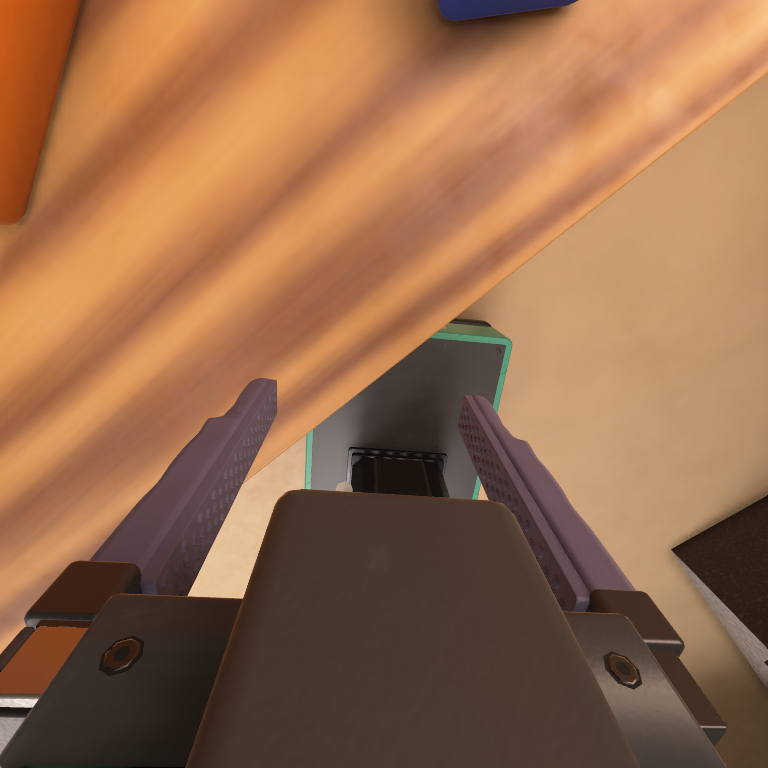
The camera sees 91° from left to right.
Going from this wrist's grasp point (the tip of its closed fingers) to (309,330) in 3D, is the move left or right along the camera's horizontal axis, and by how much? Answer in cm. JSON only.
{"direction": "left", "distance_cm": 3.6}

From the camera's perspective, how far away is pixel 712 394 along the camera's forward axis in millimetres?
1070

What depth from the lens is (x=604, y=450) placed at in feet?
3.683

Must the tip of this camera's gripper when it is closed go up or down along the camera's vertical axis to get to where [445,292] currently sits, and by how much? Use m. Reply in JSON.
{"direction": "up", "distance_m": 0.060}

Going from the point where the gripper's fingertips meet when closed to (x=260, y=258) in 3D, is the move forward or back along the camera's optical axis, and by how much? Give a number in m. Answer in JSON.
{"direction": "forward", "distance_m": 0.031}

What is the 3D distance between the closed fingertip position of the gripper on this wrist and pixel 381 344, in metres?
0.060

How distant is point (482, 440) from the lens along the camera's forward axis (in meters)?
0.137

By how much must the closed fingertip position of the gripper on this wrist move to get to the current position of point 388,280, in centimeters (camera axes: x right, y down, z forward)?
(0.9, -6.5, 3.8)

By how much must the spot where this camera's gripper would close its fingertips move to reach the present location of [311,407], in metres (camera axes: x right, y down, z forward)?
(-0.038, 0.005, 0.063)

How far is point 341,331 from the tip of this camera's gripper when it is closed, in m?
0.063

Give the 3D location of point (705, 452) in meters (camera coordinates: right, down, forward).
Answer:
(0.966, 0.206, 1.139)

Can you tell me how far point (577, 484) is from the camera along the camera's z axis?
1.163 metres

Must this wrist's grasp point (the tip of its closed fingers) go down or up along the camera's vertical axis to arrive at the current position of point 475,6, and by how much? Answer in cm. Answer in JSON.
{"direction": "up", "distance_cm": 16.2}

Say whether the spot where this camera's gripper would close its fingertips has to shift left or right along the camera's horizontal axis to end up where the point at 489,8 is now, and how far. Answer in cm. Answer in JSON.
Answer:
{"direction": "right", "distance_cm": 4.9}

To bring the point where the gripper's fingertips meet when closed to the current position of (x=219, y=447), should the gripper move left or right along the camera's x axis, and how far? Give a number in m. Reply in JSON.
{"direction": "left", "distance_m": 0.042}

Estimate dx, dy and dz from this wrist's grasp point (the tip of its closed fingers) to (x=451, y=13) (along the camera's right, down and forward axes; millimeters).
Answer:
(34, -163, -11)

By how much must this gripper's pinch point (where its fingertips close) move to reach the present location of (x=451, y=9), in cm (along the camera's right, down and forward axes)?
(3.4, -16.2, -1.3)

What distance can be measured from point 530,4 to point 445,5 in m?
0.036
